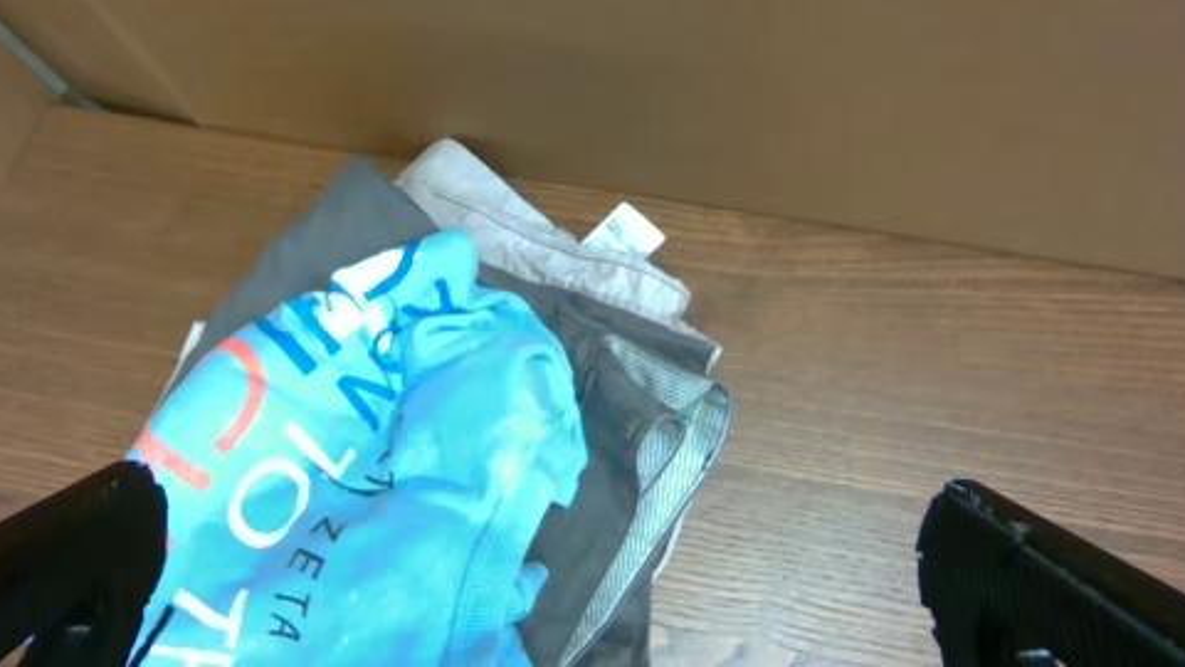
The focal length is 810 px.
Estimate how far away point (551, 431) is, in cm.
36.1
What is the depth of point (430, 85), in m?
0.454
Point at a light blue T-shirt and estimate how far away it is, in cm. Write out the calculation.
Location: (361, 443)
Endpoints: (132, 451), (583, 447)
Apparent span = √((583 − 132)² + (451 − 447)²) = 451 px
True span ≈ 19.9 cm
Distance = focal length × true span / apparent span = 810 × 19.9 / 451 = 35.7 cm
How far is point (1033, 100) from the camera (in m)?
0.369
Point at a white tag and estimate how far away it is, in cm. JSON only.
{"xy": [625, 233], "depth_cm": 52.2}
